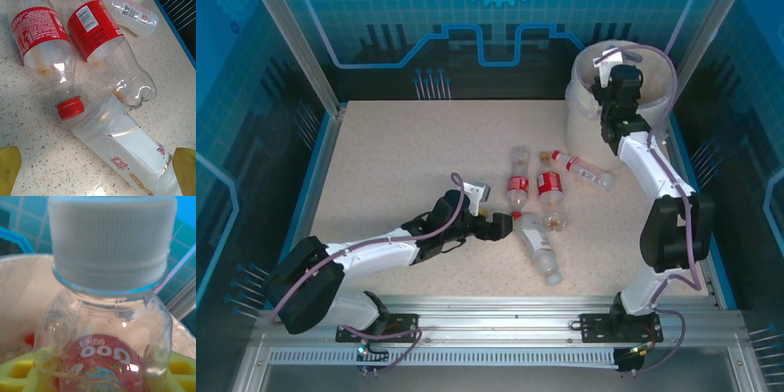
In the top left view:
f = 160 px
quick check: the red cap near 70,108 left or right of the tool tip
Left.
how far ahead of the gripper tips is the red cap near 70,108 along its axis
79 mm.
